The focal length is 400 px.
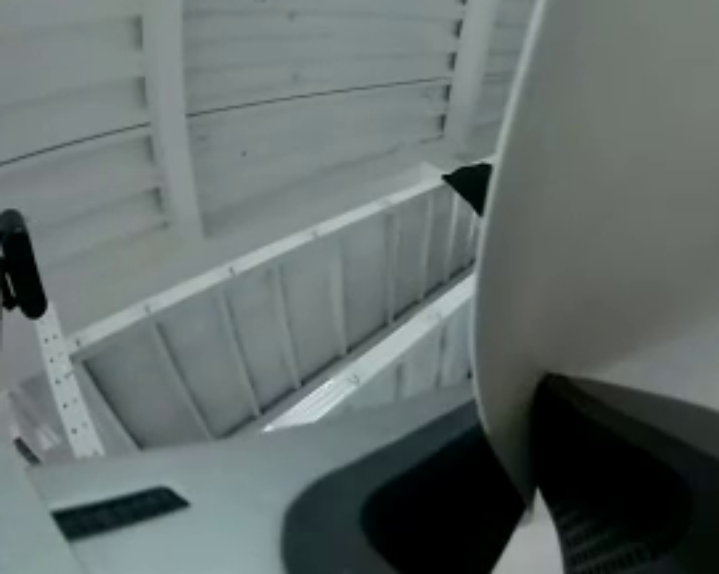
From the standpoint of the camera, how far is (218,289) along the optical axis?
1.026m

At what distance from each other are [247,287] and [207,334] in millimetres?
152

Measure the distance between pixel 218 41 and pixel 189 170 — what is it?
0.589m

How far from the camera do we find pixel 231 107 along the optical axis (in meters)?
1.933

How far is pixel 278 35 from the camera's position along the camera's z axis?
181.9 centimetres

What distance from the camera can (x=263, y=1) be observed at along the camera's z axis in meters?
1.662

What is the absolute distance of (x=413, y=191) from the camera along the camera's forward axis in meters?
1.336

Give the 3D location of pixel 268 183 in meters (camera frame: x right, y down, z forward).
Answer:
(-0.518, -0.543, 2.308)

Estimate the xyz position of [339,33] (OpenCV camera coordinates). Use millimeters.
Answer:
(-200, -1308, 1962)

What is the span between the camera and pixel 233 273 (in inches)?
40.85

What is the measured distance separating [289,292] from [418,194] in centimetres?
51.8

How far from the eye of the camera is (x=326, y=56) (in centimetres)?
201.8

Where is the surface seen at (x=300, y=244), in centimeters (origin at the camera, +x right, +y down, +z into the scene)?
(-15.6, -10.7, 111.7)

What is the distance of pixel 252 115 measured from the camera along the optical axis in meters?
2.019

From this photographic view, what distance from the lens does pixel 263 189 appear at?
2308mm
